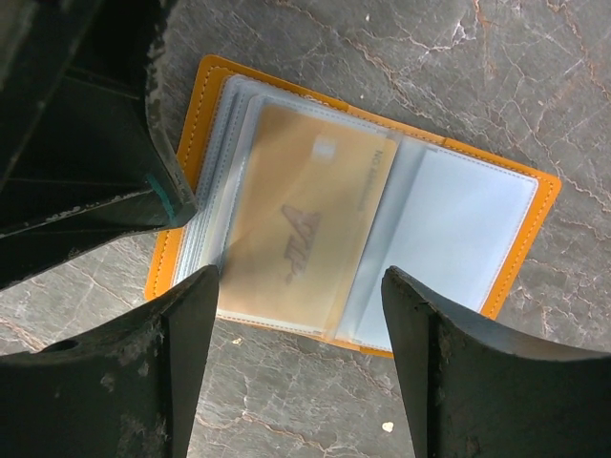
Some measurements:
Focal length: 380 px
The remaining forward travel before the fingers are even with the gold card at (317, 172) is 3 centimeters.
